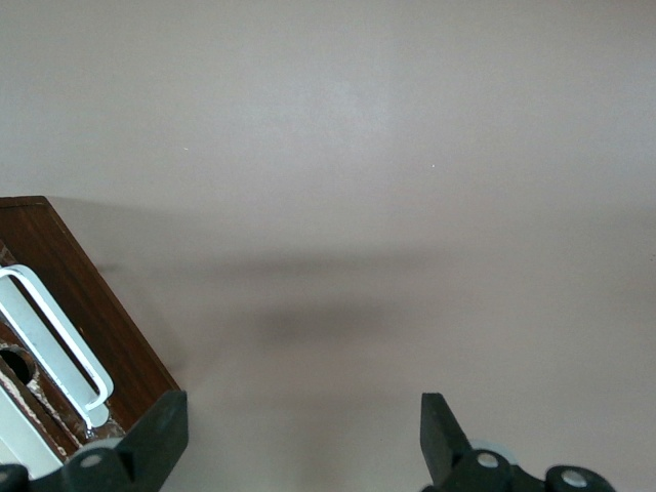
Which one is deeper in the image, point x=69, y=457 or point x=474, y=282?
Probably point x=474, y=282.
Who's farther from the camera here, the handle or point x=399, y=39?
Point x=399, y=39.
